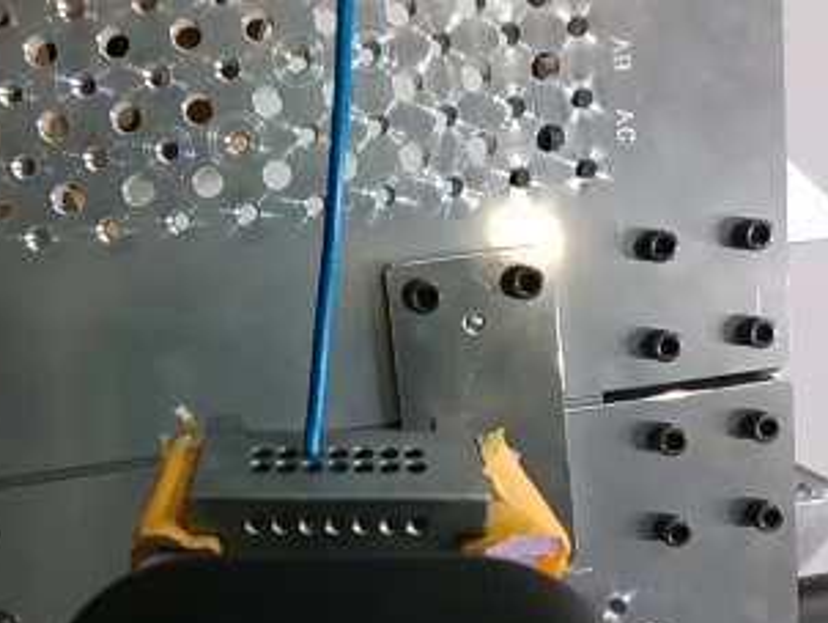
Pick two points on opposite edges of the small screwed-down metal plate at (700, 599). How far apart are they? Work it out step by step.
Physical size: about 7.1 cm
Edges: (577, 520), (793, 520)
Size in the image = 793 - 577 = 216 px
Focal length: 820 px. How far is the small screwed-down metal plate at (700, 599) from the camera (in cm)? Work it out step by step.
Distance from the camera = focal length * physical size / size in the image = 820 * 7.1 / 216 = 27.0 cm
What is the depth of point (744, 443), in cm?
26.2
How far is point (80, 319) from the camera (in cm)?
24.0
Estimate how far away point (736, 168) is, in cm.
24.7
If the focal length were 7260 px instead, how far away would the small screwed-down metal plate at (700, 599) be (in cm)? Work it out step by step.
Distance from the camera = focal length * physical size / size in the image = 7260 * 7.1 / 216 = 238.6 cm
